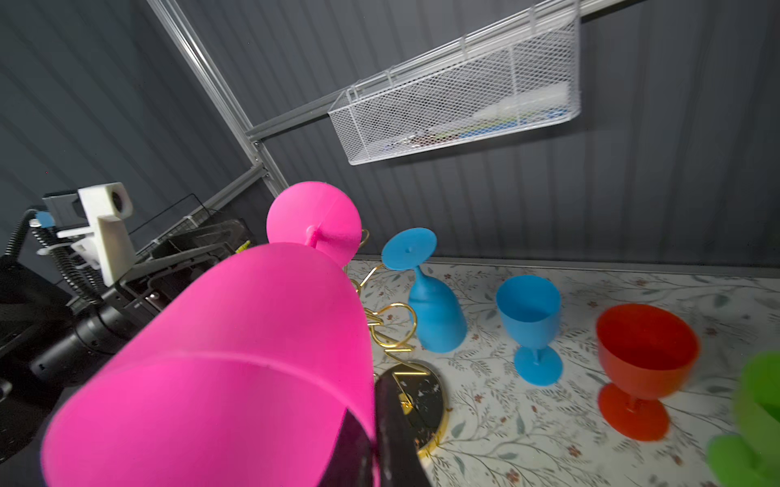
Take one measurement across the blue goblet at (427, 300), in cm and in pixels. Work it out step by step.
Real span: about 18.1 cm
Edge pixels: (402, 231), (446, 352)
Span in pixels = sqrt((446 - 402)^2 + (352 - 231)^2) = 129 px
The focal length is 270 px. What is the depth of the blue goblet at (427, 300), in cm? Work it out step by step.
Distance from the camera = focal length * real span / span in pixels = 270 * 18.1 / 129 = 37.9 cm
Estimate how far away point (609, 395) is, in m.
0.405
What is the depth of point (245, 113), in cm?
81.3
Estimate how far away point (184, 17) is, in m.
0.691
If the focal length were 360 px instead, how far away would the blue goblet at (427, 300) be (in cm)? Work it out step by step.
Distance from the camera = focal length * real span / span in pixels = 360 * 18.1 / 129 = 50.5 cm
